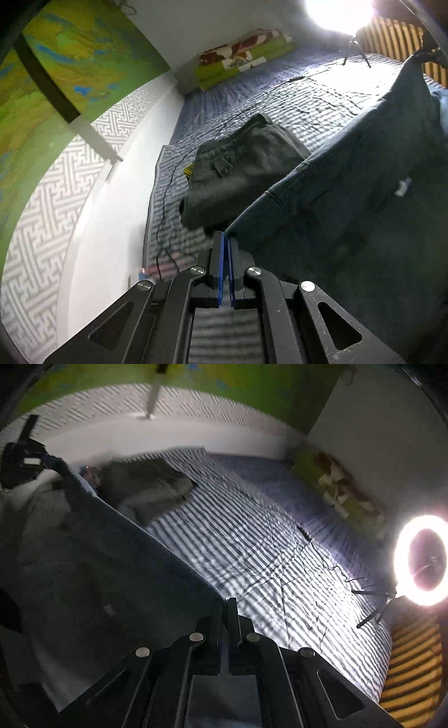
Question: Could you work out the distance between the bedspread at (251, 532) and the point at (317, 429) (inches)?
Answer: 56.9 inches

Question: Depth to the bedspread at (251, 532), please. Use inches.
Answer: 20.5 inches

Question: Depth-wise, the point at (219, 529) or the point at (267, 520): which comes first?
Answer: the point at (219, 529)

